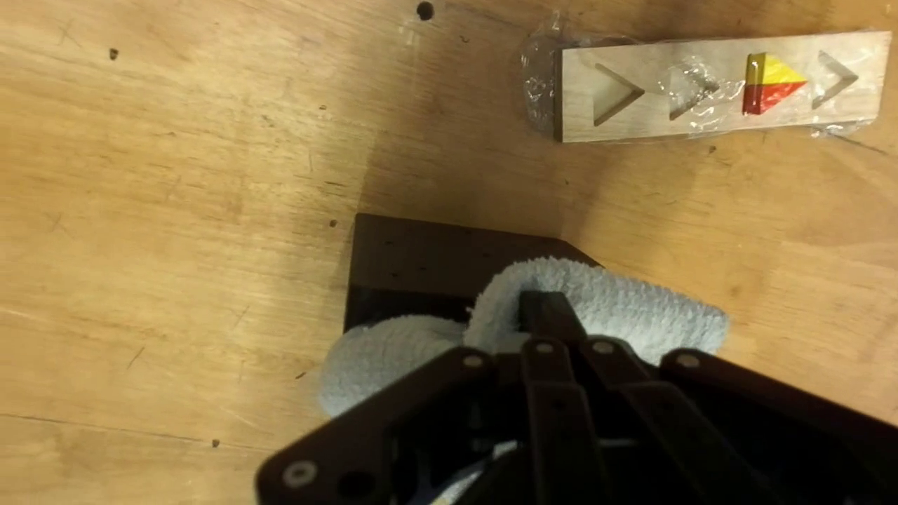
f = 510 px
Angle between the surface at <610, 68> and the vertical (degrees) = 89
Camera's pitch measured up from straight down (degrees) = 18
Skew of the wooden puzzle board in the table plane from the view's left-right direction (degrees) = 4
